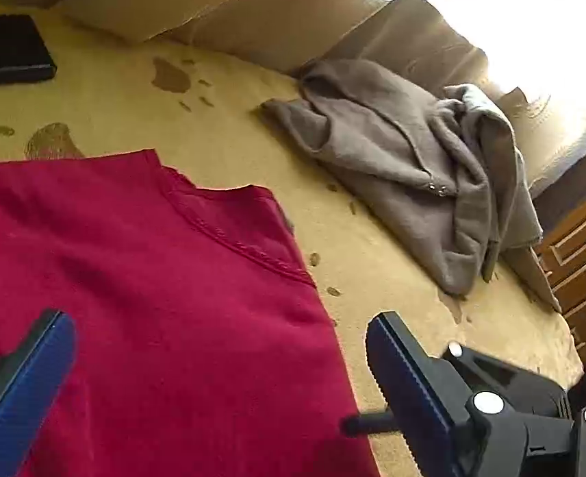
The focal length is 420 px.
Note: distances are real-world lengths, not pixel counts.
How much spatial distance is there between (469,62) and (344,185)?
350 mm

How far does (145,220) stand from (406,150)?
299 mm

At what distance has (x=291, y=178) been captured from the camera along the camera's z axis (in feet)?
1.08

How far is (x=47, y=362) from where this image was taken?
0.297 ft

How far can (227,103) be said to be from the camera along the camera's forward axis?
0.34m

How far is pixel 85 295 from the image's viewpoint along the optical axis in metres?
0.15

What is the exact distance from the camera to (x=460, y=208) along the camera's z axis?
0.41 m

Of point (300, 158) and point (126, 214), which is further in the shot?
point (300, 158)

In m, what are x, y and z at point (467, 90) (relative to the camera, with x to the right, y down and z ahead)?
(0.214, -0.167, 0.450)

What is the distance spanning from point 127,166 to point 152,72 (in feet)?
0.42

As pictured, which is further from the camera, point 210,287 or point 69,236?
point 210,287

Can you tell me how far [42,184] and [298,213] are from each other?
188 mm

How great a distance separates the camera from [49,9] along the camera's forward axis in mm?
258

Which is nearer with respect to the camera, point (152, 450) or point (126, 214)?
point (152, 450)

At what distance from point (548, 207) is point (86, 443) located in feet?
3.88

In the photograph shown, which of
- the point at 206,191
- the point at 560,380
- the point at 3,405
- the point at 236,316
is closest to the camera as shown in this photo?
the point at 3,405

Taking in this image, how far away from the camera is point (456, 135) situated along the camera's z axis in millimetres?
449

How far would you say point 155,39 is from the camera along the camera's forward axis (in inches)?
12.78

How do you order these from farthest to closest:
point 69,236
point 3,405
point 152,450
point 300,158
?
point 300,158
point 69,236
point 152,450
point 3,405

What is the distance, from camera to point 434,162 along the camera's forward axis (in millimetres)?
418

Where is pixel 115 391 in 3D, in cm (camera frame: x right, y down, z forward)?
(-6.2, 5.7, 13.7)

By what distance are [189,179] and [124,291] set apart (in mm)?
119

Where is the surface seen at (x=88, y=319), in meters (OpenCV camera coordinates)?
(-0.076, 0.032, 0.145)
